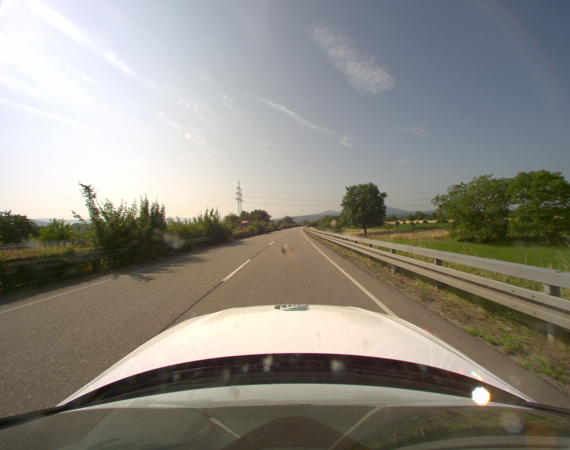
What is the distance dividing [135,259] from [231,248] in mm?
6914

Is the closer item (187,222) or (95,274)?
(95,274)

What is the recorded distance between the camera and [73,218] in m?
7.78

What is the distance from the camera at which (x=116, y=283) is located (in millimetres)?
6148

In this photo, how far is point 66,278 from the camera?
6.84 m

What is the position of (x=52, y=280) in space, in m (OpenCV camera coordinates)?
(-7.27, 1.73, 6.55)

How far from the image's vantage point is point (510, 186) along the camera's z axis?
107 feet

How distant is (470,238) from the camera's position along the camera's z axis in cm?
3952

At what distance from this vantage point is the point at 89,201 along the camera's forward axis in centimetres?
830

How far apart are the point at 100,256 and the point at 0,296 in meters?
2.88

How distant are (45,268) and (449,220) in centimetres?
5413

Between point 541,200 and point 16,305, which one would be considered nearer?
point 16,305

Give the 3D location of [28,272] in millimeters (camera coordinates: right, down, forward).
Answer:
(-6970, 1297, 5705)

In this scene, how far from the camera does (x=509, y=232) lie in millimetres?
39613

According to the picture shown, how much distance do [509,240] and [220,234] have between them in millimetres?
50964

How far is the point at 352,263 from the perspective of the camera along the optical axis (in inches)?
334

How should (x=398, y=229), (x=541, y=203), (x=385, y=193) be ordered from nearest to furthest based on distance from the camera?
(x=541, y=203) → (x=385, y=193) → (x=398, y=229)

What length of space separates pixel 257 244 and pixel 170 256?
24.7 feet

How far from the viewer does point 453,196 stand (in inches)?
1636

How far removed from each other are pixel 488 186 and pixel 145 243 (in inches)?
1941

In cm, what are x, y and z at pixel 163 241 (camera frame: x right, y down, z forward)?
(-654, 93, 1111)

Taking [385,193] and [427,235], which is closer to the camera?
[427,235]

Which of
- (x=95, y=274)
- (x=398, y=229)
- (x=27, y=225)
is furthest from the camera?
(x=398, y=229)
